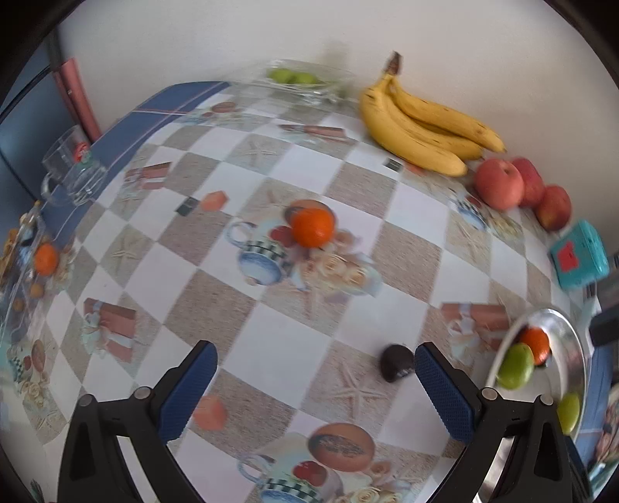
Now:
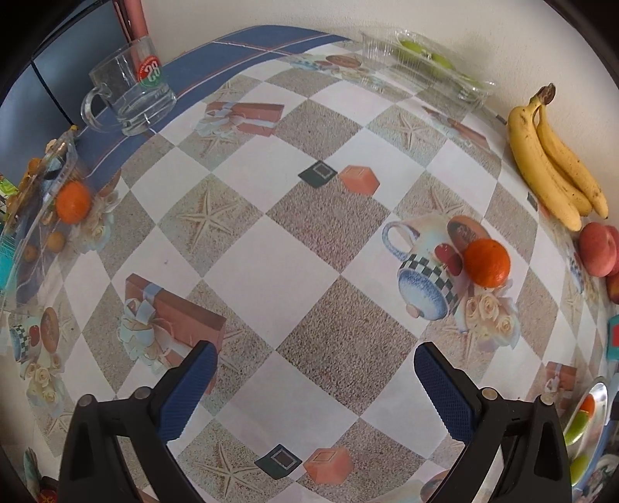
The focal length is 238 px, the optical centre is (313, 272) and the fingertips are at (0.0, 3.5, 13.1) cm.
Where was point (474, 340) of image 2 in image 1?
[317, 295]
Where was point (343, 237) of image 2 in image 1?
[200, 243]
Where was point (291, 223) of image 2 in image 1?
[170, 243]
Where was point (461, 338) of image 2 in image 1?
[302, 295]
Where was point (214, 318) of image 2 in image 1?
[131, 312]
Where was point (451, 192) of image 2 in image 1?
[289, 186]
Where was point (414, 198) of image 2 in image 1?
[253, 201]
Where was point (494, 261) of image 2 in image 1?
[307, 224]
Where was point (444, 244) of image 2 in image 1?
[278, 226]
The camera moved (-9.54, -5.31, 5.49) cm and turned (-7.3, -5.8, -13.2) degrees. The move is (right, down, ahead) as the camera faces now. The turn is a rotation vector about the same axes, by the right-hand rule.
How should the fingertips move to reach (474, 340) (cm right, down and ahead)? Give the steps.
Match in image 1: (317, 295)
Lens distortion: too large to triangulate
Estimated depth ≈ 13.9 cm
Right of the camera ≈ 11.7 cm
Down from the camera ≈ 4.9 cm
Offset = (right, down, depth) - fingertips = (11.7, 4.9, 13.9) - (0.0, 3.5, 13.1) = (11.7, 1.4, 0.8) cm
If I closed now, would that point be between the fingertips? no
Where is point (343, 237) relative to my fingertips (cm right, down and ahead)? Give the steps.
Match in image 1: (200, 243)
Lens distortion: too large to triangulate
Estimated depth ≈ 15.7 cm
Right of the camera = (x - centre x) × depth / focal length = (343 - 313) × 15.7 / 238 = 2.0 cm
Down from the camera = (y - centre y) × depth / focal length = (237 - 272) × 15.7 / 238 = -2.3 cm
Offset = (right, down, depth) - fingertips = (2.0, -2.3, 15.7) - (0.0, 3.5, 13.1) = (2.0, -5.8, 2.6) cm
If I closed now, would that point be between the fingertips? no
